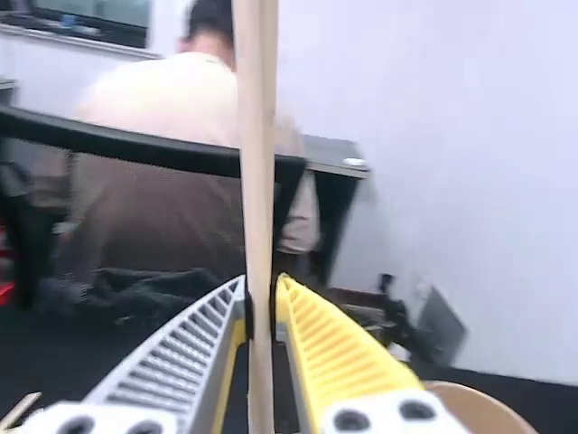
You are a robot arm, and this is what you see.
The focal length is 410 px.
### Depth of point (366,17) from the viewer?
139 centimetres

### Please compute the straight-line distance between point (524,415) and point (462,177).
88 centimetres

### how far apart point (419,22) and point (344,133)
43 centimetres

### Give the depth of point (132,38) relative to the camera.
170 centimetres

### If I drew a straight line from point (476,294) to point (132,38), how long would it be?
159 centimetres

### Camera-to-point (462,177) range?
123 centimetres

